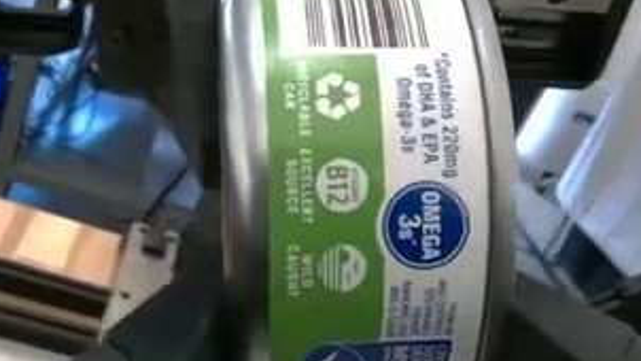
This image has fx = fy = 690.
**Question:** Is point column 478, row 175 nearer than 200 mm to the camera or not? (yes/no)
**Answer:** yes

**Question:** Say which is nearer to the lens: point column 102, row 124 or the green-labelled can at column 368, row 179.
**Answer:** the green-labelled can at column 368, row 179

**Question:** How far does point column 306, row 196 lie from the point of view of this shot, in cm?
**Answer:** about 7.9 cm

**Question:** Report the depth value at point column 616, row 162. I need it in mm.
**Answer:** about 2935 mm

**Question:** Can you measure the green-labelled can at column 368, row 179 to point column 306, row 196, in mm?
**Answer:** about 7 mm

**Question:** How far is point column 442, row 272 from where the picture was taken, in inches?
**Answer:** about 3.2 in

